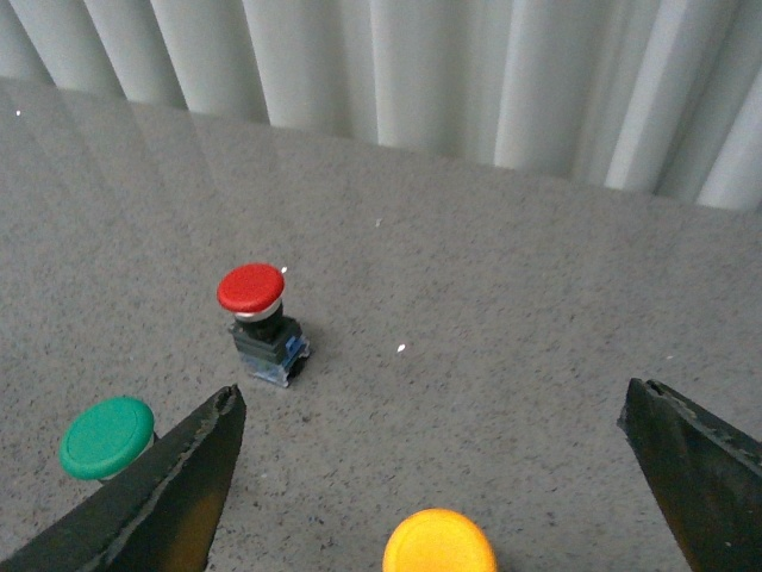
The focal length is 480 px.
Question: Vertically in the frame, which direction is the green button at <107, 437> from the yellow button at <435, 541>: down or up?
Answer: up

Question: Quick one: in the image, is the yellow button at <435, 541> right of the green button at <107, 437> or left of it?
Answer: right

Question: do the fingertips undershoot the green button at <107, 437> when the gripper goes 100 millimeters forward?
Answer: no

